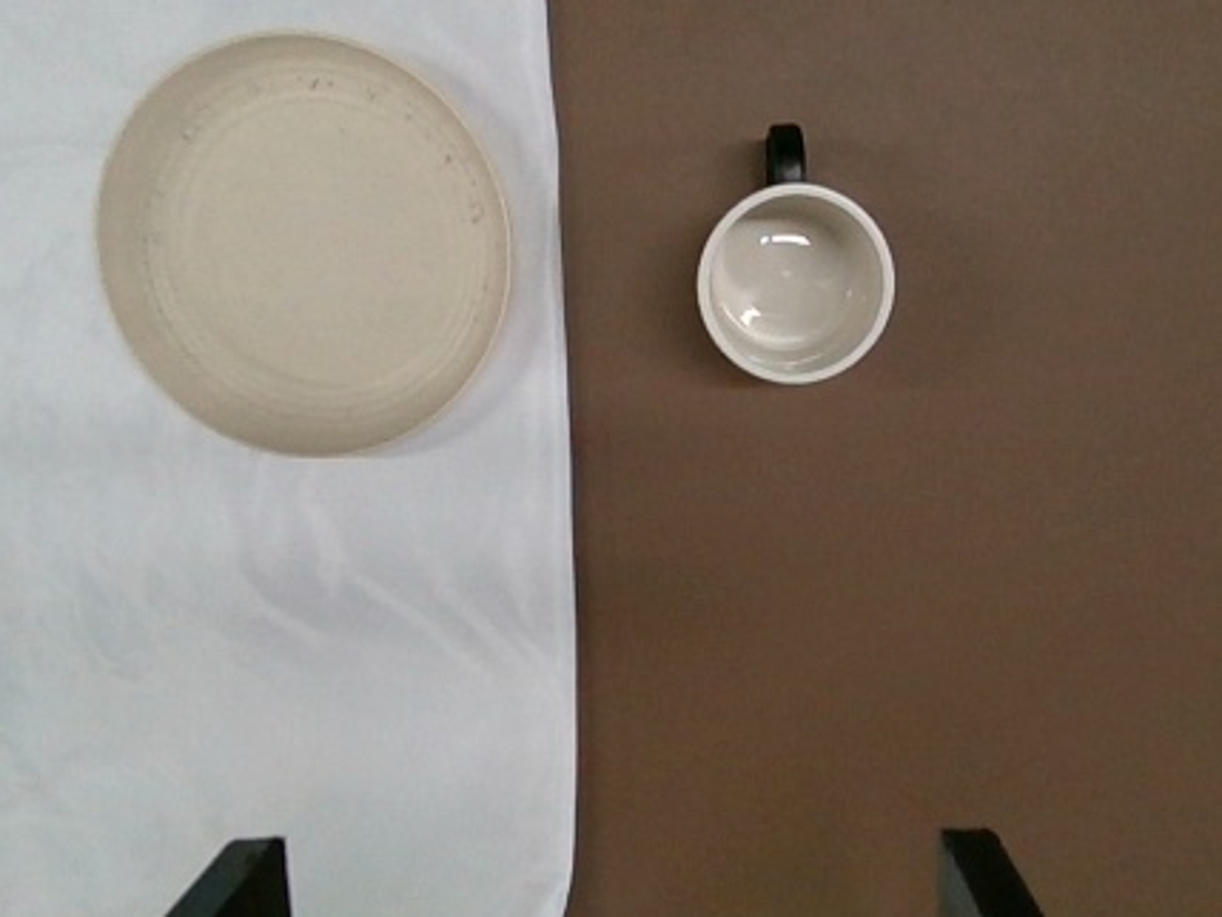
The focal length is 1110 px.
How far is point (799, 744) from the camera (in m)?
0.669
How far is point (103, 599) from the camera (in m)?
0.659
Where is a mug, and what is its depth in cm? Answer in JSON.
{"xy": [793, 286], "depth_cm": 60.5}
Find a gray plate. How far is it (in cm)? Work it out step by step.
Pixel: (309, 246)
Endpoints: (139, 103), (466, 383)
Size in pixels = sqrt((466 - 139)^2 + (383 - 103)^2) = 430 px
Real size ≈ 22.9 cm
Depth = focal length * real size / size in pixels = 1110 * 22.9 / 430 = 59.1 cm
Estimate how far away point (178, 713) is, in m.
0.673
